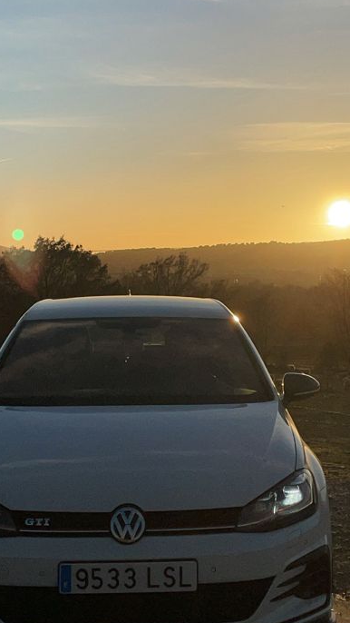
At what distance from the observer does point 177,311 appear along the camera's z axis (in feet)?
18.4

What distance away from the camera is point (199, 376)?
489cm

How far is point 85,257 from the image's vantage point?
4424cm

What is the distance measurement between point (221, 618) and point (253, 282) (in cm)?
7596

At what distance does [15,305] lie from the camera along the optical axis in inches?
1688

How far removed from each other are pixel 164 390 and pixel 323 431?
19267mm

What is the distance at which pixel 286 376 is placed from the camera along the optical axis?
5.28 metres

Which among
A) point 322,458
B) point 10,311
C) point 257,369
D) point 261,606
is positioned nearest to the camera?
point 261,606

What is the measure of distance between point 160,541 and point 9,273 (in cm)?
4197

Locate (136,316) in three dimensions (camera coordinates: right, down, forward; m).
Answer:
(-0.22, 0.03, 5.43)

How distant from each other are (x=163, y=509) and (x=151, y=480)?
0.13 m

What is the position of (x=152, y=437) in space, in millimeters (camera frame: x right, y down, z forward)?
(-94, 528, 4033)

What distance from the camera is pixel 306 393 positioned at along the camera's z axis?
5152mm

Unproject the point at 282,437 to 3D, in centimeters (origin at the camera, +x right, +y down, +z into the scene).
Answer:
(47, 55, 418)

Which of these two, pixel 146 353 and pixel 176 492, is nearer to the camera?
pixel 176 492

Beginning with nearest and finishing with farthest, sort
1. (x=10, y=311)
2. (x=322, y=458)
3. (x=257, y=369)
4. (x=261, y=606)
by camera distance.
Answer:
(x=261, y=606) < (x=257, y=369) < (x=322, y=458) < (x=10, y=311)

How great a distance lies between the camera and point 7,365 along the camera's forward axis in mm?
5006

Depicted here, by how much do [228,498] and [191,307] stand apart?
2189 mm

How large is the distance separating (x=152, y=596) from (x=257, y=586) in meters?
0.39

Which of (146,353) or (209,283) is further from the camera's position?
(209,283)

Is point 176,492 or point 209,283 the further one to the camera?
point 209,283

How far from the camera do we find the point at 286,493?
377 centimetres

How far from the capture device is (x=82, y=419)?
14.1ft
